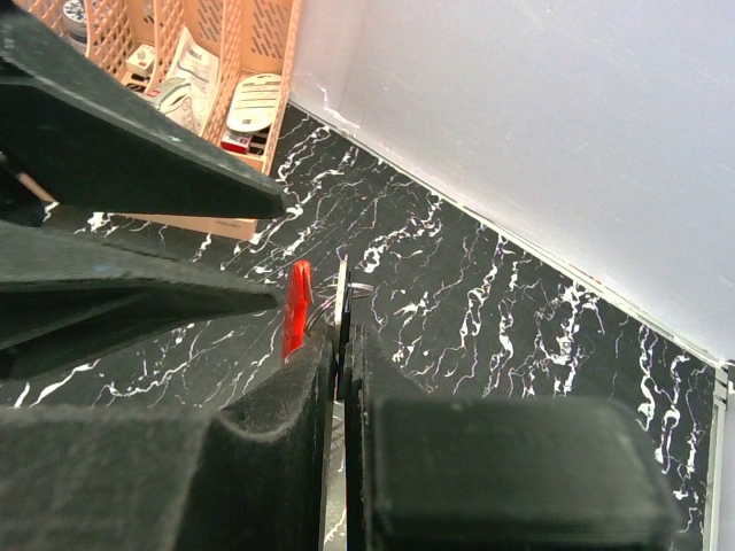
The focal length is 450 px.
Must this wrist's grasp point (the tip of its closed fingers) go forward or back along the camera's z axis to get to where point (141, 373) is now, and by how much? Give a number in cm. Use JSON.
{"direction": "forward", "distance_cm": 32.9}

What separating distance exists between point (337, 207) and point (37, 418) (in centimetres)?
63.8

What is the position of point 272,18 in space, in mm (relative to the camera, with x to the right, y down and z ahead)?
(-140, -381, 653)

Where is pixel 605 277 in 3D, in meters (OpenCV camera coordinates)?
(0.378, -0.004, 0.715)

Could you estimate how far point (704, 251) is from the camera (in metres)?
0.616

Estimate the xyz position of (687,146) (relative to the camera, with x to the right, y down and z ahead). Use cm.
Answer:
(38.6, -16.2, 54.1)

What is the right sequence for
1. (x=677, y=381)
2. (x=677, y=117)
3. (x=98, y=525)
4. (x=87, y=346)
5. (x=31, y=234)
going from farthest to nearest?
(x=677, y=381) → (x=677, y=117) → (x=87, y=346) → (x=31, y=234) → (x=98, y=525)

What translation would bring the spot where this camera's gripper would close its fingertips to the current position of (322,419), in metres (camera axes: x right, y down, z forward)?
(-0.002, 0.014, -0.051)

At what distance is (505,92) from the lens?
602 millimetres

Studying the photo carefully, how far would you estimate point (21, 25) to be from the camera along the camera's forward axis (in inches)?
3.97

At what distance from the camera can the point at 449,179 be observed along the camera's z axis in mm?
731

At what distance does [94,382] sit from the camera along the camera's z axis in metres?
0.462

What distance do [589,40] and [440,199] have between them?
11.40 inches

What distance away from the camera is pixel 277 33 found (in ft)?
2.209

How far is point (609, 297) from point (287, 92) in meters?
0.596

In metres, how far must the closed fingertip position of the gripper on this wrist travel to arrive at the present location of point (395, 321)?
0.444

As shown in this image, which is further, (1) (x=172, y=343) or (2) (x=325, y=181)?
(2) (x=325, y=181)

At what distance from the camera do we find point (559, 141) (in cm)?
61.2

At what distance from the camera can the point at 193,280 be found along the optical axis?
0.382 feet

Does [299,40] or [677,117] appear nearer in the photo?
[677,117]

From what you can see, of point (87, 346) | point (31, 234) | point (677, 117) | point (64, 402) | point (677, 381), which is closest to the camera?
point (31, 234)

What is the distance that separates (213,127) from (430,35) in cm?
31.8

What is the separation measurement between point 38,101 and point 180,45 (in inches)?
25.58

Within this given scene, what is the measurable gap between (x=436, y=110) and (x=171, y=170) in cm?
60.0

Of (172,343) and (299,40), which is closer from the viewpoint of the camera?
(172,343)

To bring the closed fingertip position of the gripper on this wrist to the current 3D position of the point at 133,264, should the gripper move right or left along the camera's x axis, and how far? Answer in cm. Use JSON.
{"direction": "left", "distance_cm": 4.8}

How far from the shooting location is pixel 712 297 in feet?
2.151
